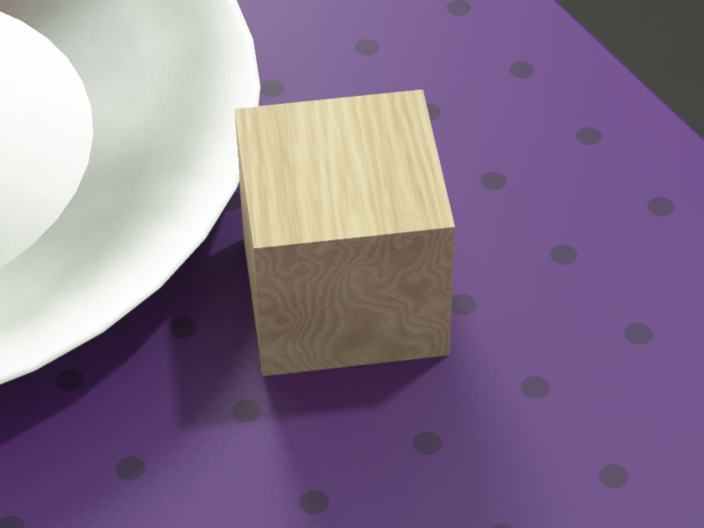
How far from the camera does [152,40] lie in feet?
2.11

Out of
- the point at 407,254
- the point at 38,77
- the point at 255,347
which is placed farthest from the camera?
the point at 38,77

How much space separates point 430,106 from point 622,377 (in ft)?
0.40

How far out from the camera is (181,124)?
0.61 meters

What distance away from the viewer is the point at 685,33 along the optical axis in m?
1.73

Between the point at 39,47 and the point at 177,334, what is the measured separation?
12.9 centimetres

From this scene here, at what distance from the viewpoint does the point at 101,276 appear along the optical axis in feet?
1.88

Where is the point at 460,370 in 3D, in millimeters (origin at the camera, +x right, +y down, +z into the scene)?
(31, 30, 567)

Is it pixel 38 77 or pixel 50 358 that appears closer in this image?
pixel 50 358

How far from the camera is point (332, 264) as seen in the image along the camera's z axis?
1.758 ft

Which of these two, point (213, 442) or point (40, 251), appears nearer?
point (213, 442)

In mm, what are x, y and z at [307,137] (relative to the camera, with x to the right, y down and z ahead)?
(-12, -35, 554)

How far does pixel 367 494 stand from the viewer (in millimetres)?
539

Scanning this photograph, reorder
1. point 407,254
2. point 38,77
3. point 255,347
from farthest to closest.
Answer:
point 38,77 → point 255,347 → point 407,254

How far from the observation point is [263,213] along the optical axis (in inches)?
21.08

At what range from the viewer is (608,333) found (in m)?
0.58

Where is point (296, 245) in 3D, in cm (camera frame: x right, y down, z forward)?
(-1.5, -0.5, 52.8)

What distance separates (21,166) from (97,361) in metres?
0.08

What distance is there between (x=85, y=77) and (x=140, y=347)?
0.11m

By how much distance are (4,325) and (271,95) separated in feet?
0.42

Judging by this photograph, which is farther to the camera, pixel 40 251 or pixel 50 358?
pixel 40 251

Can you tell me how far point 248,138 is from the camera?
0.55 m

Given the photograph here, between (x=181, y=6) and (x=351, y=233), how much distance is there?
14.9 centimetres
